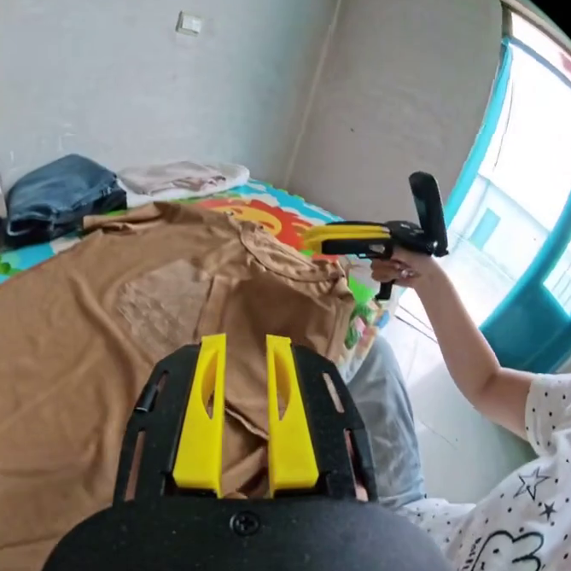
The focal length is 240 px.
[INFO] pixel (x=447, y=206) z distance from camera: 1.500 m
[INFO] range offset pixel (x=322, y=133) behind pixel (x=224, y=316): 1.387 m
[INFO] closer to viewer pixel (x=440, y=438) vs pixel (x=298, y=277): Pixel (x=298, y=277)
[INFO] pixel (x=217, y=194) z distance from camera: 0.910 m
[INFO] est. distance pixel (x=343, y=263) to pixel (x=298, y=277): 0.180 m
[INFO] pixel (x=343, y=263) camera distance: 0.658 m
